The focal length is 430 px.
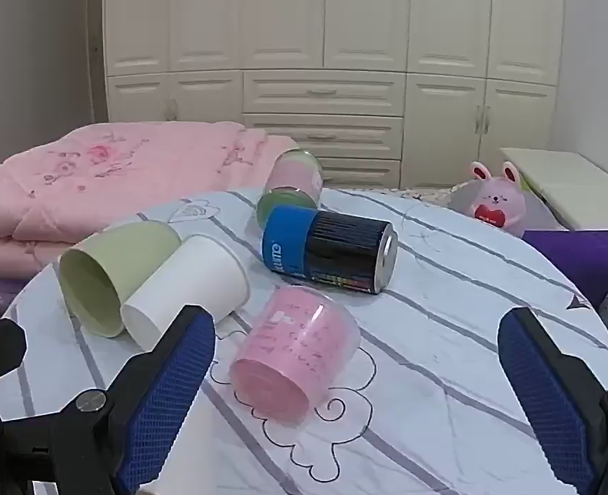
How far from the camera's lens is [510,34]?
170.6 cm

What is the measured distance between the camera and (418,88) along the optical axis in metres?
1.898

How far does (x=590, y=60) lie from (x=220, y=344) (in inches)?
74.85

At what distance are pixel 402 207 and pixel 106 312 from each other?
36.6 cm

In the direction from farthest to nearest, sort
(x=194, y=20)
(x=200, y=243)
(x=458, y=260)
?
(x=194, y=20) → (x=458, y=260) → (x=200, y=243)

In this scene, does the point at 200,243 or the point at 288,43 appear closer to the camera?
the point at 200,243

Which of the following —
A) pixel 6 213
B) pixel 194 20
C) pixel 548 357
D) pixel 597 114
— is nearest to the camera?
pixel 548 357

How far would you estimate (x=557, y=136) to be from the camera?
1828mm

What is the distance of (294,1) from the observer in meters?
1.774

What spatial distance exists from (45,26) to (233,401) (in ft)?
11.318

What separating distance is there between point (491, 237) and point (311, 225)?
8.50 inches

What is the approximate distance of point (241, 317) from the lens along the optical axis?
0.353 metres

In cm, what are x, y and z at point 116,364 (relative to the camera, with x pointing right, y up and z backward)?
(-14.1, -8.9, -29.5)

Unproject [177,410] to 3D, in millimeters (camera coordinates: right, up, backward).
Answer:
(-29, -37, -90)

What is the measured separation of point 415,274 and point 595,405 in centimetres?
34.2

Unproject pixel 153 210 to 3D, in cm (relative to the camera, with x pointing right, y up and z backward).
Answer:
(-19.6, 4.4, -53.7)

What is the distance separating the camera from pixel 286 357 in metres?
0.239

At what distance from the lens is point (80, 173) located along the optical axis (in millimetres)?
1083

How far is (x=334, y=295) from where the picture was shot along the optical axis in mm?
376

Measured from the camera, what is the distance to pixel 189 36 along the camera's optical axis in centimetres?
190.7

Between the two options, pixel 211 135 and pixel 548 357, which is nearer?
pixel 548 357

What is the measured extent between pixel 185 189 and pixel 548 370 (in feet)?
3.537

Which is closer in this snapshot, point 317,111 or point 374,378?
point 374,378
